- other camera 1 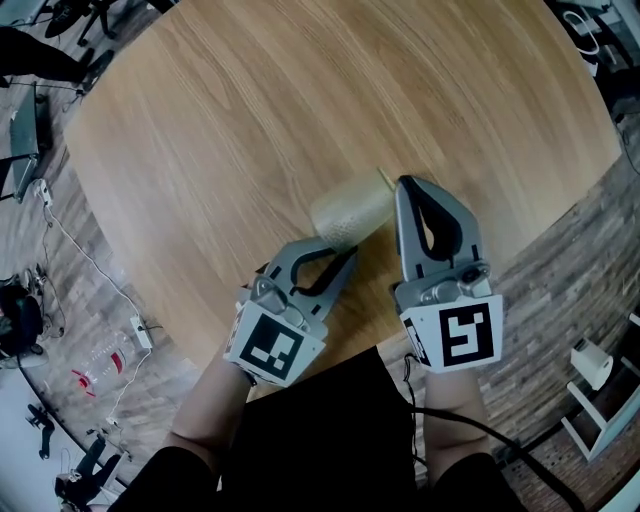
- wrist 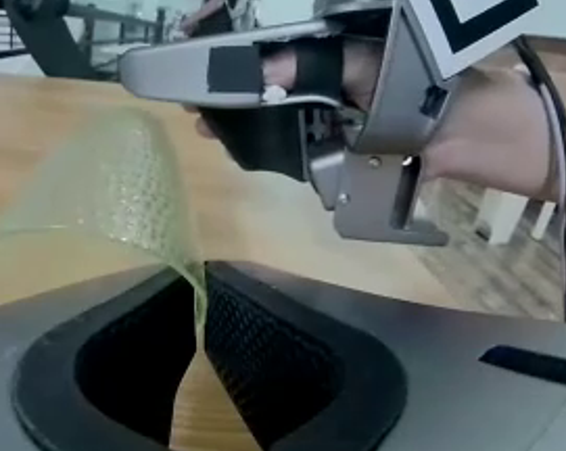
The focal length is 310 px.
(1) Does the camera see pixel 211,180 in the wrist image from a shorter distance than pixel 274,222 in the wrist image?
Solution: no
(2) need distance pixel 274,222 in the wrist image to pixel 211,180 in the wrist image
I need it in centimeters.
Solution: 10.1
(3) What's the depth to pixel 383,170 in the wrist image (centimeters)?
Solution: 14.8
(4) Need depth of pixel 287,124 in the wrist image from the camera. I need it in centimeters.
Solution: 16.0
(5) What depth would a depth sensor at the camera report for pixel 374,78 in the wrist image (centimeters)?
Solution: 12.1
